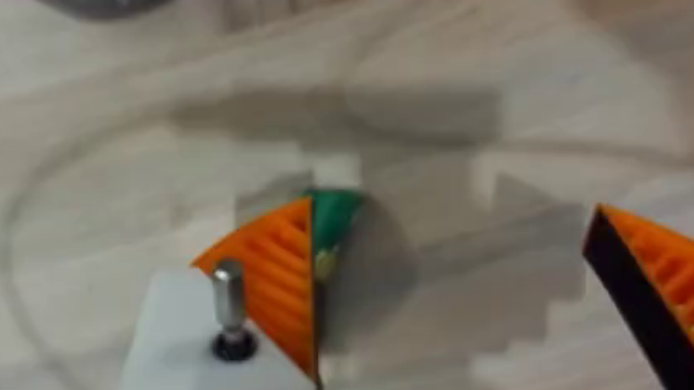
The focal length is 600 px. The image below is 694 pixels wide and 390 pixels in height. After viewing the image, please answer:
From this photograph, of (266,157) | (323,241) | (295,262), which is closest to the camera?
(295,262)

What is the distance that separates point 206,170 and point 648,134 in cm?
23.4

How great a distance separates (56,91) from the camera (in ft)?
1.00

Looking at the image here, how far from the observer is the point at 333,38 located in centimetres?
31.4

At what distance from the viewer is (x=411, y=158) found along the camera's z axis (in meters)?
0.32

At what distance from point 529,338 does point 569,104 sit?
12.6 centimetres

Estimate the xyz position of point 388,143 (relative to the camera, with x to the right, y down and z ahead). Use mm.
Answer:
(21, -27, 318)

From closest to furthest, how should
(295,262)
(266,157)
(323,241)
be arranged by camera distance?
1. (295,262)
2. (323,241)
3. (266,157)

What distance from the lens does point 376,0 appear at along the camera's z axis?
1.033ft

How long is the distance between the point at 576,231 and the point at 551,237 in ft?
0.04

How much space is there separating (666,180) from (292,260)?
0.802 ft

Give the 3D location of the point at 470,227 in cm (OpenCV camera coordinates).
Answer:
(6.5, 1.8, 32.3)

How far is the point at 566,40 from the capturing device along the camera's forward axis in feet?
1.06

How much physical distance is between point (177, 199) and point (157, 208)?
0.01m

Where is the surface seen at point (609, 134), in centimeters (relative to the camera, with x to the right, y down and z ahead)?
(13.8, -3.2, 32.5)

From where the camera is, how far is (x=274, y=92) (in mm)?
313

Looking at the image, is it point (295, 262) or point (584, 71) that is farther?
point (584, 71)

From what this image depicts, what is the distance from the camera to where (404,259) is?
0.32 meters

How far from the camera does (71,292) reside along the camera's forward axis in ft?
1.02

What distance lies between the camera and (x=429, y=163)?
0.32 meters

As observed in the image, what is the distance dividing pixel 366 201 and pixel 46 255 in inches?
6.78

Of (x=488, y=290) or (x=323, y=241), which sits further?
(x=488, y=290)
